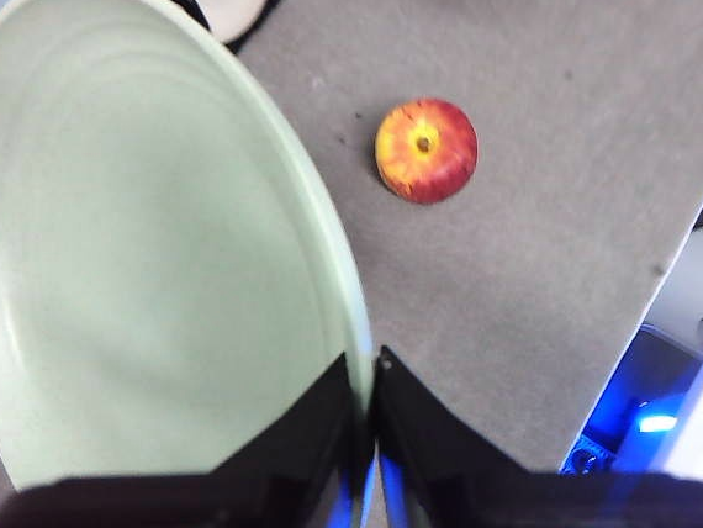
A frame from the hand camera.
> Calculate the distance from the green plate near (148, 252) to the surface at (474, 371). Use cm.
26.7 cm
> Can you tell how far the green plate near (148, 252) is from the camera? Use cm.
18.3 cm
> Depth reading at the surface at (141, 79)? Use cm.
15.4 cm
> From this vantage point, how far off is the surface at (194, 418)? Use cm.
18.7 cm
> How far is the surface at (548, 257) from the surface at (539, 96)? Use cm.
12.8 cm
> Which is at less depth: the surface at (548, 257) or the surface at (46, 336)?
the surface at (46, 336)
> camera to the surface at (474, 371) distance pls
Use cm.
38.9 cm
